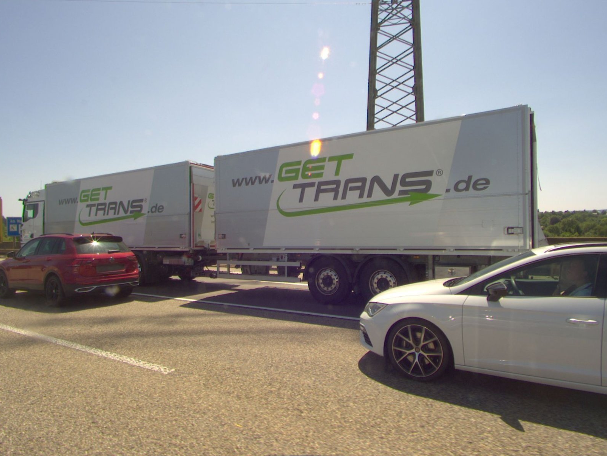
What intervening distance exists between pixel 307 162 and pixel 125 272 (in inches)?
198

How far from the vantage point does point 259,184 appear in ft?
29.6

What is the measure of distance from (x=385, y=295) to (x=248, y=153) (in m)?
5.99

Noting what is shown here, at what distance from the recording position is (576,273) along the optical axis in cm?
358

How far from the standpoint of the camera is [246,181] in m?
9.59

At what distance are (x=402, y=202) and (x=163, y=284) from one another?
8698mm

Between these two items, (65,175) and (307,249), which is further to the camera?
(65,175)

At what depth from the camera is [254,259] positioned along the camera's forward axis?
10.2 m

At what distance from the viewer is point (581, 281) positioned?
11.7 feet

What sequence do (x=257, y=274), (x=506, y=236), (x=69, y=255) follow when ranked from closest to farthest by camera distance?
1. (x=506, y=236)
2. (x=69, y=255)
3. (x=257, y=274)

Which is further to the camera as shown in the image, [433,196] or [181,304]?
[181,304]

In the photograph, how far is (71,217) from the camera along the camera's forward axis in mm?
13700

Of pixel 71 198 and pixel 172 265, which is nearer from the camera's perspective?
pixel 172 265

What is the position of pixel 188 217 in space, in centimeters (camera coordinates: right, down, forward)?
(-327, -29, 1057)

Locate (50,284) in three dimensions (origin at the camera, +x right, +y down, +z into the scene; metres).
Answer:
(-5.76, 1.23, 8.40)

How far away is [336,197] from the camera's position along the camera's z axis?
824 cm

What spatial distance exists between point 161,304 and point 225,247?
7.18ft

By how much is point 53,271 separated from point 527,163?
386 inches

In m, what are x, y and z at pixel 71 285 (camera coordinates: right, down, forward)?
(-5.02, 1.21, 7.98)

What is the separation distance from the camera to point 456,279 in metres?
5.04

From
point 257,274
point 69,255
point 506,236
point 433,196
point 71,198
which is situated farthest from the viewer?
point 71,198

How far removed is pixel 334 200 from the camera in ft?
27.2

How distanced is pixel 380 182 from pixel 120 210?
8.92 m
